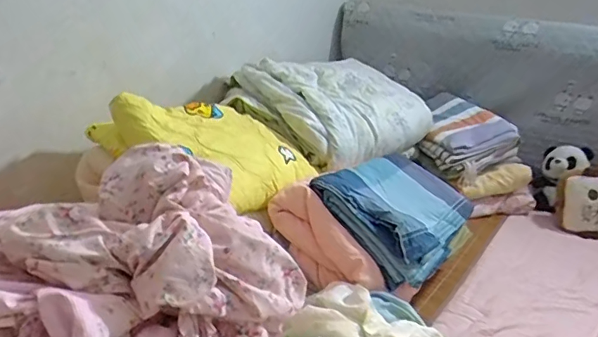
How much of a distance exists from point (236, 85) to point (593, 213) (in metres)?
1.164

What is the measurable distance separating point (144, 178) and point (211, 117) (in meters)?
0.450

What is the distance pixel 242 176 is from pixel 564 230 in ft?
3.595

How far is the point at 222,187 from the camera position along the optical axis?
2.792 ft

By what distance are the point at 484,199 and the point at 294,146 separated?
69.9 centimetres

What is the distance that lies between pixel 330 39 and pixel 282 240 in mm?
1204

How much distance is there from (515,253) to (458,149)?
347mm

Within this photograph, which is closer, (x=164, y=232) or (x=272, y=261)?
(x=164, y=232)

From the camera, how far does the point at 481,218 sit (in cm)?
150.9

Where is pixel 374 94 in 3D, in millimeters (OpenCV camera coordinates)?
(218, -216, 1423)

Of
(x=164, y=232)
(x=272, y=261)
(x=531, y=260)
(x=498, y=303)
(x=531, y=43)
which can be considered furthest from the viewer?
(x=531, y=43)

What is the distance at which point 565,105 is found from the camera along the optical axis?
172.8 centimetres

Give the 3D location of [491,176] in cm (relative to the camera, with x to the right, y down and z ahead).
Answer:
(61.4, 2.5, 156.9)

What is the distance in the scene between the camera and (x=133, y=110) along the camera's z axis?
94.9cm

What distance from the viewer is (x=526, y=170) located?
163.6cm

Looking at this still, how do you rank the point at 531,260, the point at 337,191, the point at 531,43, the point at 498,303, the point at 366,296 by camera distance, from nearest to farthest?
the point at 366,296 < the point at 337,191 < the point at 498,303 < the point at 531,260 < the point at 531,43

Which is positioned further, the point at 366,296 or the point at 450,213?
the point at 450,213

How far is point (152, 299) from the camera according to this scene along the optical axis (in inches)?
22.90

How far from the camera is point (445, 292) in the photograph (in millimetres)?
1153

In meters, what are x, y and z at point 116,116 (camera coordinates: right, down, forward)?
(-0.354, -0.100, 0.953)

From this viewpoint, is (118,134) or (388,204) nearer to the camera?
(118,134)

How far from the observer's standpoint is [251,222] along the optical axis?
726mm

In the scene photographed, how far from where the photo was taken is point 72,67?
1.173 metres
